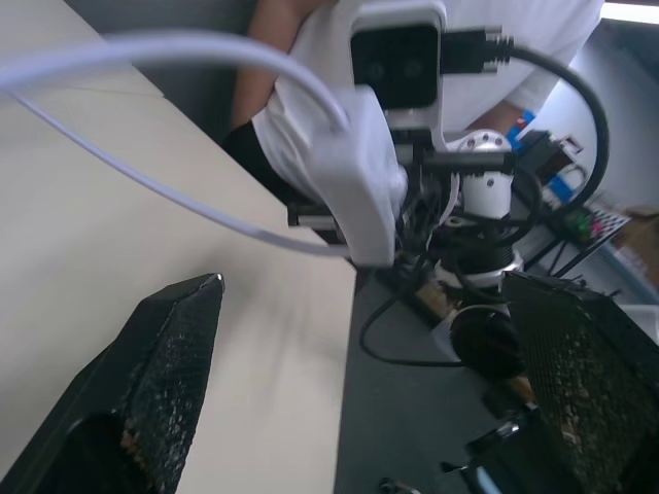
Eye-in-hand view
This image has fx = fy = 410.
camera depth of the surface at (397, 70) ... 7.1 in
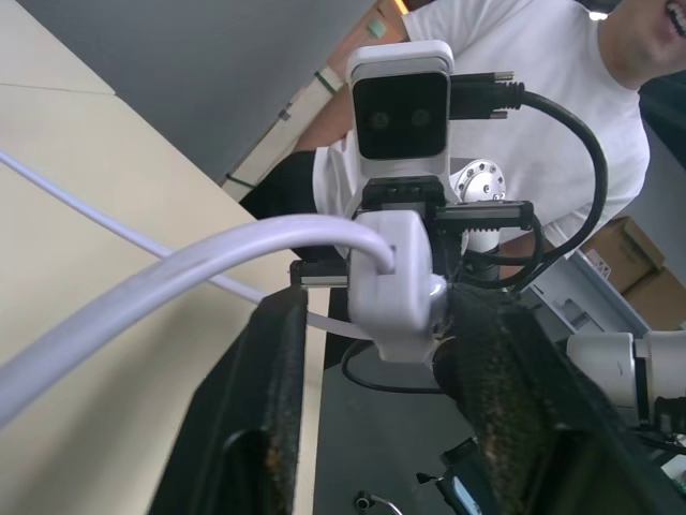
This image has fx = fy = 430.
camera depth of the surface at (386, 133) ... 7.2 in
